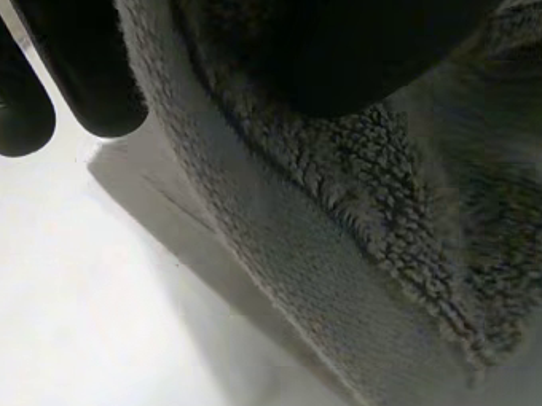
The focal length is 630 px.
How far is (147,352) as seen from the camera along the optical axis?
9.48 inches

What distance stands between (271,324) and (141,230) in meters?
0.104

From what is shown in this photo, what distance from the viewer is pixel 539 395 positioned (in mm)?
154

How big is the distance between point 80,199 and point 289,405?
0.665 ft

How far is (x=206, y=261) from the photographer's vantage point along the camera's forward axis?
251 mm

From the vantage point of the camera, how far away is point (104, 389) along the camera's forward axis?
0.244m

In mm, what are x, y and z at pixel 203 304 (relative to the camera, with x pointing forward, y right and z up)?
(238, -26, -38)

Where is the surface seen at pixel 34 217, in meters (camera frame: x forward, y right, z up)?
(0.377, -0.147, -0.010)

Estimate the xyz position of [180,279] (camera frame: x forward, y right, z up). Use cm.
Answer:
(25.4, -3.7, -3.1)

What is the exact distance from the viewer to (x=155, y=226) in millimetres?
287

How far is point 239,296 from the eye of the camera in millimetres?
228

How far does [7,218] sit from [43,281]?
10.1 centimetres

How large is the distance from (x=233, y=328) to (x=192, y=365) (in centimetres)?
2.0

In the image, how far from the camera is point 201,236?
262 millimetres

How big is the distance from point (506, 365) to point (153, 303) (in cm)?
14.2

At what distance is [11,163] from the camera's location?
461 millimetres

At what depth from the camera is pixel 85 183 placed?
35.7 centimetres
